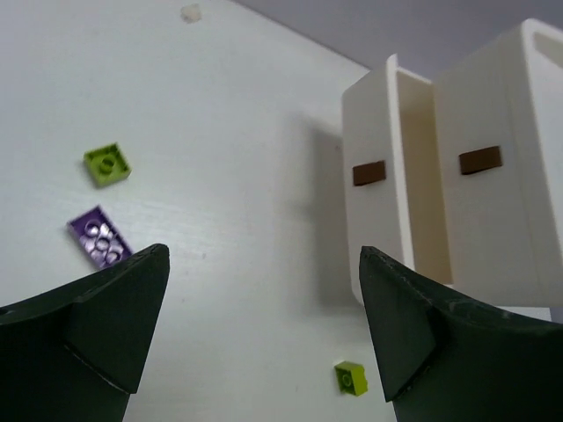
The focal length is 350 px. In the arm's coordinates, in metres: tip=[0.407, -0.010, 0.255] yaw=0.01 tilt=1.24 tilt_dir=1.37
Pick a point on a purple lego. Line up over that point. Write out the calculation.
Purple lego: pixel (98, 236)
Where the gripper would land: (148, 291)
Offset right in the image ≈ -0.054 m
Offset up in the image ≈ 0.045 m
Image right, in the arm's axes = (cos(yaw), sin(yaw)) = (cos(0.01), sin(0.01)) = (1.000, 0.010)
Image up, in the arm's axes = (-sin(yaw), cos(yaw)) = (-0.010, 1.000)
Move = offset right × image right + offset up × image up = -0.054 × (1.000, 0.010) + 0.045 × (-0.010, 1.000) = (-0.054, 0.044) m
Goal = tip + move = (0.407, -0.010) + (-0.054, 0.044) = (0.353, 0.034) m
Distance to move = √((-0.054)² + 0.044²) = 0.070 m
Lined up already (within 0.02 m)? 0.070 ≥ 0.02, so no
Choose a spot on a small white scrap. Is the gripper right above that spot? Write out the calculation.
Small white scrap: pixel (190, 18)
Where the gripper would land: (148, 291)
Offset right in the image ≈ 0.009 m
Offset up in the image ≈ 0.336 m
Image right, in the arm's axes = (cos(yaw), sin(yaw)) = (cos(0.01), sin(0.01)) = (1.000, 0.010)
Image up, in the arm's axes = (-sin(yaw), cos(yaw)) = (-0.010, 1.000)
Move = offset right × image right + offset up × image up = 0.009 × (1.000, 0.010) + 0.336 × (-0.010, 1.000) = (0.006, 0.336) m
Goal = tip + move = (0.407, -0.010) + (0.006, 0.336) = (0.413, 0.326) m
Distance to move = √(0.006² + 0.336²) = 0.336 m
Lined up (within 0.02 m)? 0.336 ≥ 0.02, so no
